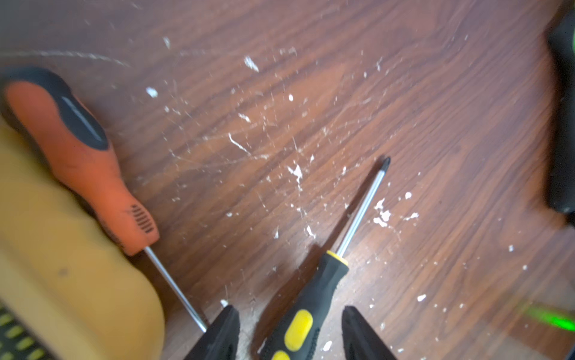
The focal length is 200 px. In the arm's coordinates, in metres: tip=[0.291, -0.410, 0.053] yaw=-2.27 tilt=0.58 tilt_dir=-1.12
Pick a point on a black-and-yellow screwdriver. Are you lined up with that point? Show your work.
Black-and-yellow screwdriver: at (292, 341)
Where the gripper would land: (275, 284)
Offset right in the picture ≈ 0.005 m
Offset up in the picture ≈ -0.021 m
Picture right, in the arm's axes = (cos(yaw), sin(yaw)) = (cos(-2.27), sin(-2.27)) = (-0.644, -0.765)
Picture up, in the arm's axes = (-sin(yaw), cos(yaw)) = (0.765, -0.644)
Move = offset right × picture right + offset up × picture up = 0.005 × (-0.644, -0.765) + (-0.021) × (0.765, -0.644) = (-0.019, 0.010) m
Target = tip + move = (0.291, -0.410) + (-0.019, 0.010) = (0.272, -0.400) m
Length of the move = √((-0.019)² + 0.010²) = 0.021 m
Lined up (within 0.02 m)? 0.021 ≥ 0.02, so no
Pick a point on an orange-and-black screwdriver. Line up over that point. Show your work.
Orange-and-black screwdriver: at (54, 133)
Where the gripper would land: (275, 284)
Offset right in the picture ≈ -0.093 m
Offset up in the picture ≈ 0.072 m
Picture right, in the arm's axes = (cos(yaw), sin(yaw)) = (cos(-2.27), sin(-2.27)) = (-0.644, -0.765)
Picture up, in the arm's axes = (-sin(yaw), cos(yaw)) = (0.765, -0.644)
Move = offset right × picture right + offset up × picture up = -0.093 × (-0.644, -0.765) + 0.072 × (0.765, -0.644) = (0.115, 0.025) m
Target = tip + move = (0.291, -0.410) + (0.115, 0.025) = (0.406, -0.385) m
Length of the move = √(0.115² + 0.025²) = 0.118 m
Lined up before the move (within 0.02 m)? 0.118 ≥ 0.02, so no
